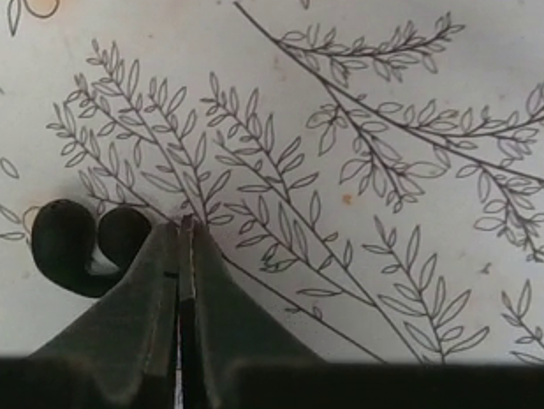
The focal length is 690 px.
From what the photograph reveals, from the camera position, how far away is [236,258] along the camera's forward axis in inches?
5.98

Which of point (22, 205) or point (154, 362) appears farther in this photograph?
point (22, 205)

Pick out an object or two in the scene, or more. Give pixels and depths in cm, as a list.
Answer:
- black earbud (85,245): 15.4 cm

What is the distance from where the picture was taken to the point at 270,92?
14.2cm

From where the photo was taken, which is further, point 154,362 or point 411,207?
point 411,207

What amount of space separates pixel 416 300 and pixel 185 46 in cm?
7.0

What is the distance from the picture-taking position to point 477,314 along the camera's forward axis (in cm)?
14.5

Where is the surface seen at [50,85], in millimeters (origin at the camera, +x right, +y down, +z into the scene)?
(-50, -27, 150)

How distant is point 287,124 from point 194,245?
33 millimetres

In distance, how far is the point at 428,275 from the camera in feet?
0.477

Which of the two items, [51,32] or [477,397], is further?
[51,32]

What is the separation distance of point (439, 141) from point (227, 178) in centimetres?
4.3

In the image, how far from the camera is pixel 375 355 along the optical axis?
152 millimetres

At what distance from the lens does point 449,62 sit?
13.4 cm

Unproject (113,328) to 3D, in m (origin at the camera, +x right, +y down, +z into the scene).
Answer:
(-0.020, 0.016, 0.088)

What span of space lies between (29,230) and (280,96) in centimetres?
6.8

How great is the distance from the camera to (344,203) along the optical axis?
145mm

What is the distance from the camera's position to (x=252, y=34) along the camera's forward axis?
0.458 feet
